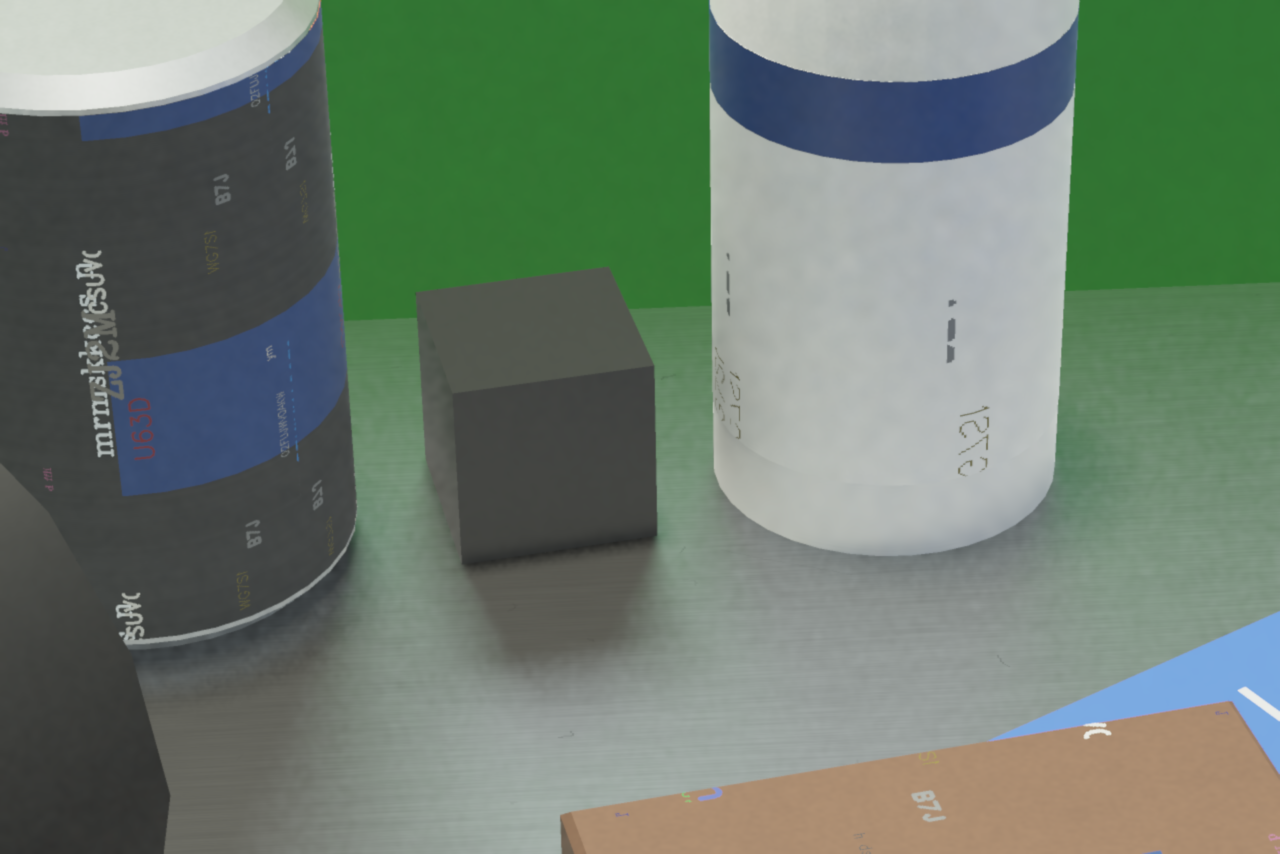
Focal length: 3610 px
Q: For this image, determine the depth of pixel (839,621). Measure in centimeters. Leave out the unit.
A: 62.2
Q: Does the camera see the block located at (538,414) from a shorter distance than pixel (541,250)? True or false?
A: true
Q: depth check: pixel (293,478) beyond pixel (565,128)? True or false?
A: false
Q: how far away is pixel (1117,517) from the camera in this shot
Measure in centimeters. Leave out the unit.
A: 64.8
Q: Give me the range from the camera to pixel (645,298). Measure in centimeters. Leave out the unit.
A: 103.3
